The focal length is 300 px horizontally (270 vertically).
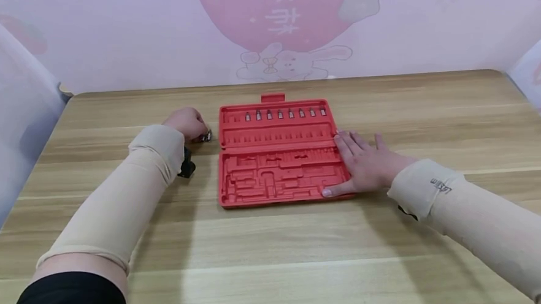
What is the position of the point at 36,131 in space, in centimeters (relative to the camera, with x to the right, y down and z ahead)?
(-46.2, -4.5, 57.5)

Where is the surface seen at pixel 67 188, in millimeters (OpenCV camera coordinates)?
(-363, 72, 529)

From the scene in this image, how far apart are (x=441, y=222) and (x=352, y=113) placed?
30.9cm

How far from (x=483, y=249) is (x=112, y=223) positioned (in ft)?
1.304

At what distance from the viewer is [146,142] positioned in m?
0.424

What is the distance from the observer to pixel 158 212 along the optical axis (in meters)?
0.496

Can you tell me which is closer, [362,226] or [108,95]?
[362,226]

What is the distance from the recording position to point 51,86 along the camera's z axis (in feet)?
2.126

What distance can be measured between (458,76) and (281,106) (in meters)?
0.447

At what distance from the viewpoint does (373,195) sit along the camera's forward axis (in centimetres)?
50.1

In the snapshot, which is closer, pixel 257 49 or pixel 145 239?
pixel 145 239

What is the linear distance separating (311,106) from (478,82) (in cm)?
41.2

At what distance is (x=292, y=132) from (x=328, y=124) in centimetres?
7.4

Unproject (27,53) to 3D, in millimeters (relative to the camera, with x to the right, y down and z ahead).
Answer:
(-475, -216, 562)

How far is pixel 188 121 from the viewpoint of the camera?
1.645 ft

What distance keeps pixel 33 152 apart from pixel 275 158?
1.531 ft

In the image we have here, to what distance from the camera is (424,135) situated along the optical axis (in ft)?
1.913

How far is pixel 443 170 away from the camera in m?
0.389

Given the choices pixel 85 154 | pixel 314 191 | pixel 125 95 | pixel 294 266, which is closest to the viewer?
pixel 294 266

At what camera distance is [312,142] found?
1.858 ft

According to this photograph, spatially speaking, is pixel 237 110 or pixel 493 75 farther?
pixel 493 75

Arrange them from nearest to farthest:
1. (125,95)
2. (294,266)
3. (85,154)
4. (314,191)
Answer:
1. (294,266)
2. (314,191)
3. (85,154)
4. (125,95)

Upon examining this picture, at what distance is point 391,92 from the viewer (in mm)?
664
